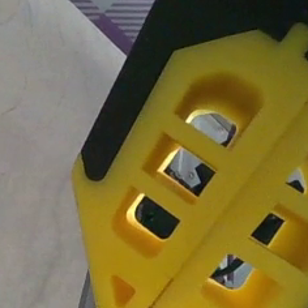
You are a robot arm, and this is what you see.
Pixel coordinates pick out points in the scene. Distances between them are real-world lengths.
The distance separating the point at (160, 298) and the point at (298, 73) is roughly 4.2 cm.
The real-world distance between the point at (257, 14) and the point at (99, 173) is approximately 3.3 cm.
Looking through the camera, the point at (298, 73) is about 7.4 cm away.
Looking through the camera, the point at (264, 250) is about 8.3 cm away.
